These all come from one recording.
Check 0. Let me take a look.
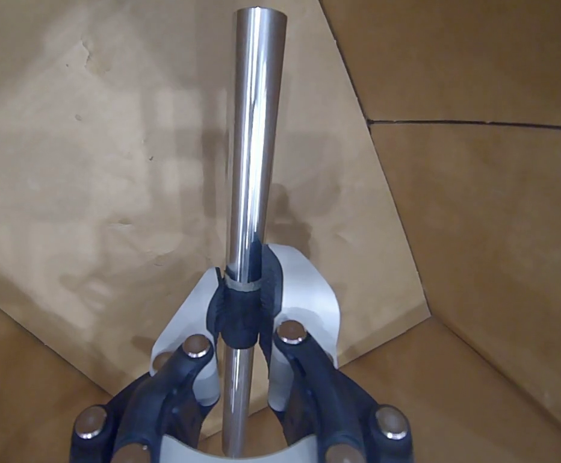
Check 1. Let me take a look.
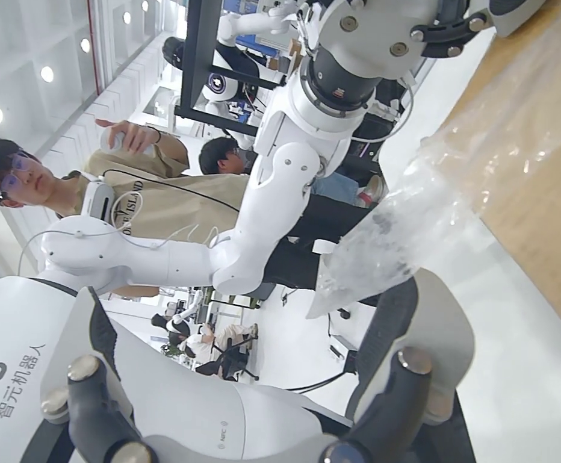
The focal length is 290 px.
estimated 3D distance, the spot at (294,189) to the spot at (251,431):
37 cm
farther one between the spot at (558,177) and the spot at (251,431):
The spot at (251,431)
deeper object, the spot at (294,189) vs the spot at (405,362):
The spot at (294,189)
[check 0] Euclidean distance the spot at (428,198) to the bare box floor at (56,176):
18 cm
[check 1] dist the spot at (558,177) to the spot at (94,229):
52 cm
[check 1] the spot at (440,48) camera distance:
19 cm
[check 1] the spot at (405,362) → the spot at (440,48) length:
21 cm
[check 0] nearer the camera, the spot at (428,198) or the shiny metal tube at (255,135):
The shiny metal tube at (255,135)
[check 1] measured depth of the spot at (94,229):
44 cm
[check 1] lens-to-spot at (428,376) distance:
7 cm
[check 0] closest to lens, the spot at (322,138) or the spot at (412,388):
The spot at (322,138)
